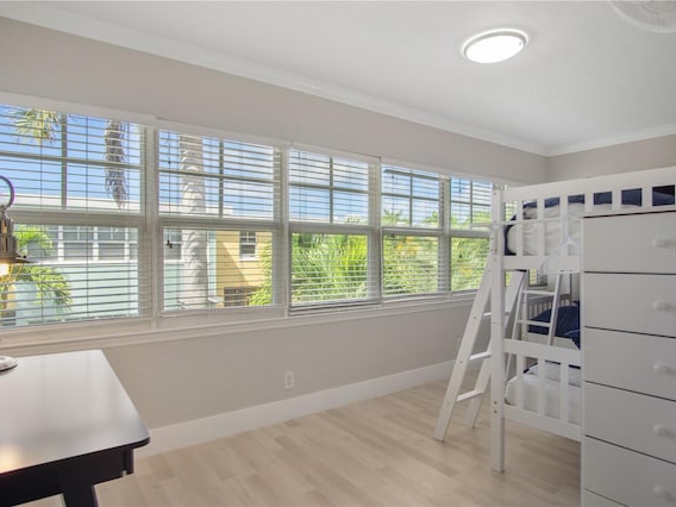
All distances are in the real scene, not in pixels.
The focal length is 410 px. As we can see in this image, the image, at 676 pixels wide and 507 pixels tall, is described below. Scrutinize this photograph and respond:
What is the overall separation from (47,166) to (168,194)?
23.1 inches

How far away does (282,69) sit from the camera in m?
2.67

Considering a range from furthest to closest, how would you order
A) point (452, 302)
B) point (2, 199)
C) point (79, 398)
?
point (452, 302), point (2, 199), point (79, 398)

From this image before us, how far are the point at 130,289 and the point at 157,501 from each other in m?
1.06

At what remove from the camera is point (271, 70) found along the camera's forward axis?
8.74ft

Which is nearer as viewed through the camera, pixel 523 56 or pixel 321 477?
pixel 321 477

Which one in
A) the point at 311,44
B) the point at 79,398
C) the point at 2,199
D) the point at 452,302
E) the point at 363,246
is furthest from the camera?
the point at 452,302

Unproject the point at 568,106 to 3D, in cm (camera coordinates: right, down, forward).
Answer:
(188, -120, 338)

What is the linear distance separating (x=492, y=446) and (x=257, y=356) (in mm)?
1464

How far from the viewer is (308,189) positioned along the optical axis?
293cm

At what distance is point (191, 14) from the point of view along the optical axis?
206 cm

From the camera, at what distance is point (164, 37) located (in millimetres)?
2266

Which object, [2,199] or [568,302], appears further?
[568,302]

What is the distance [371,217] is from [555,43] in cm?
161

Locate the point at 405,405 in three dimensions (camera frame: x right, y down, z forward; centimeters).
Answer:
(50, 113, 304)

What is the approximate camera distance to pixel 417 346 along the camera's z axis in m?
3.55

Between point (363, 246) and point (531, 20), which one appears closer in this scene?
point (531, 20)

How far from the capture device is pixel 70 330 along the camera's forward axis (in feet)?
6.76

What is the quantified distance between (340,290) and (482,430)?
1323 mm

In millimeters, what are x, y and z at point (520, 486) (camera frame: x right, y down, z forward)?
(875, 1115, 1975)

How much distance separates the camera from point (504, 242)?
2.24 m

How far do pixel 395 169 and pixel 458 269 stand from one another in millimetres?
1208

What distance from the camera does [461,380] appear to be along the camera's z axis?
2.50 m
